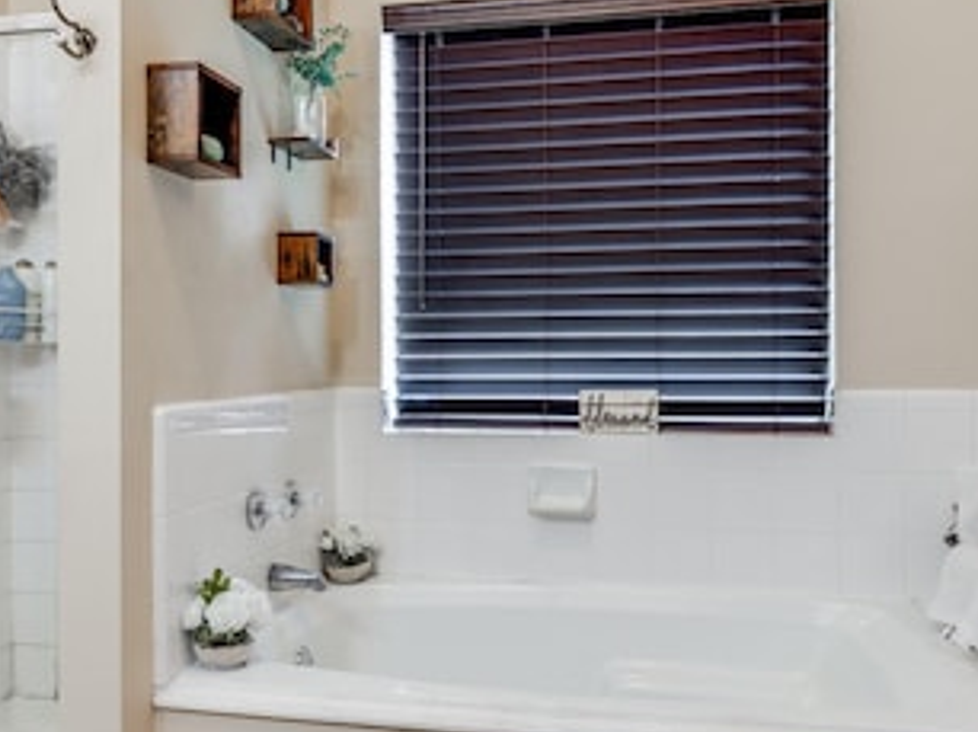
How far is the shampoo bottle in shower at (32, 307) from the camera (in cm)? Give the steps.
Edges: (28, 260), (39, 343)
Actual size ~ 20.2 cm
Size in the image = sqrt((39 - 28)**2 + (343 - 260)**2) = 84 px
Focal length ~ 920 px
Depth = focal length * actual size / size in the image = 920 * 20.2 / 84 = 221.2 cm
